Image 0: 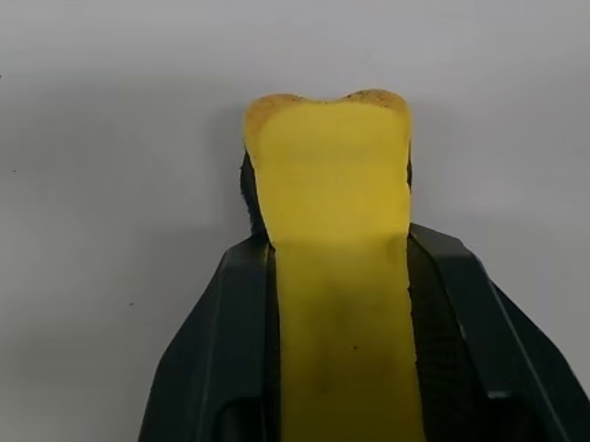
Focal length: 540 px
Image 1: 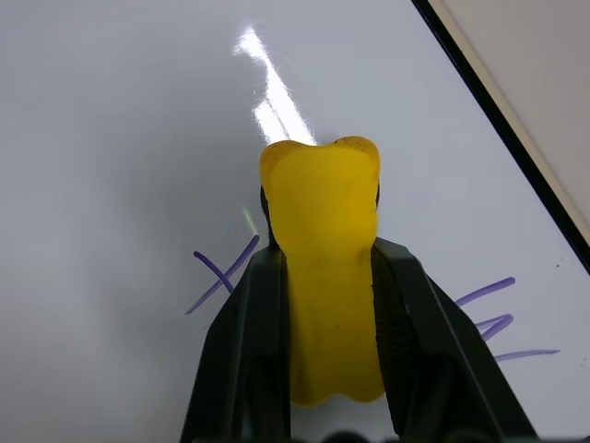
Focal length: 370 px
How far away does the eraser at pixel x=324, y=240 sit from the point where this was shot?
8.9 cm
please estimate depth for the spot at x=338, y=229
9.0 cm
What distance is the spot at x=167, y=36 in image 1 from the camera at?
13.1 cm
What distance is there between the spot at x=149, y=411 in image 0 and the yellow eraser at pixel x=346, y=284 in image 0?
3.8 cm
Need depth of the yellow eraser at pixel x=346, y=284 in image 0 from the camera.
8.9 cm
